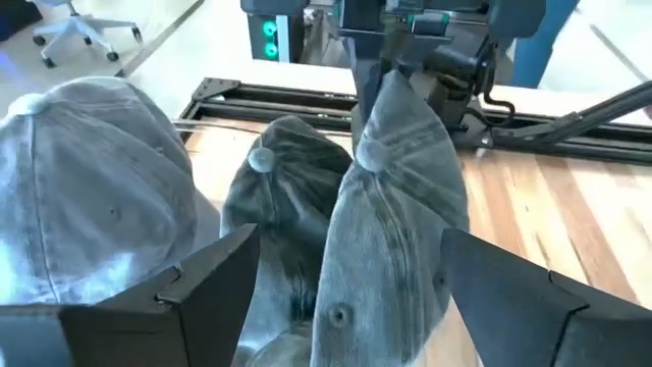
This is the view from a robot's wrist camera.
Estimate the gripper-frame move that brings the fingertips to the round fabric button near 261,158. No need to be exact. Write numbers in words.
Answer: Left by five centimetres, up by zero centimetres, forward by ten centimetres
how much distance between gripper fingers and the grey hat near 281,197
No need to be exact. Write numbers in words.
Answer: Nine centimetres
